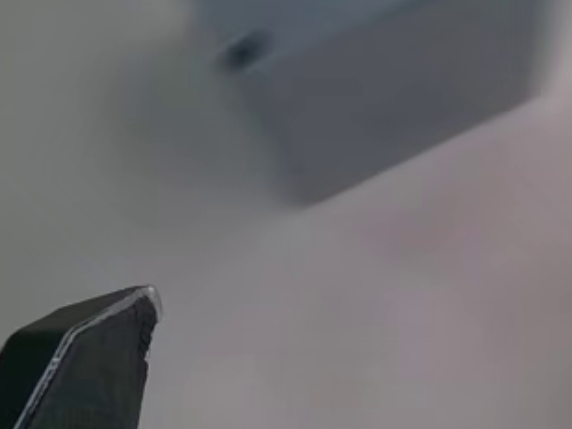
The distance between the lens and the surface at (34, 370) is 71 millimetres.
The distance between the lens and the surface at (457, 12) is 149 millimetres.
The distance between the lens and the surface at (312, 26) is 143 millimetres.
